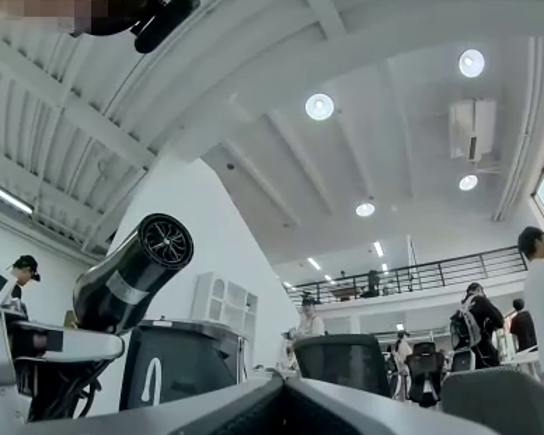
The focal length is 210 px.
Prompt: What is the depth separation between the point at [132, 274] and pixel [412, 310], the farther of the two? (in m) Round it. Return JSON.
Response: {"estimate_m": 4.6}

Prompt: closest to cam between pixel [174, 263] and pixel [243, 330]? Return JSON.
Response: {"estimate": "pixel [174, 263]"}

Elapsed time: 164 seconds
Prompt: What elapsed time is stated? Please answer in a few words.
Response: 164 seconds

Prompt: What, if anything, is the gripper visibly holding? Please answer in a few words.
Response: Nothing that can be clearly seen.

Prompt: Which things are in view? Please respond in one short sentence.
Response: A black cylindrical device, chairs, several people, white shelves, ceiling lights and a railed upper level are in view.

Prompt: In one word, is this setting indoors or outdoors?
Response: Indoors

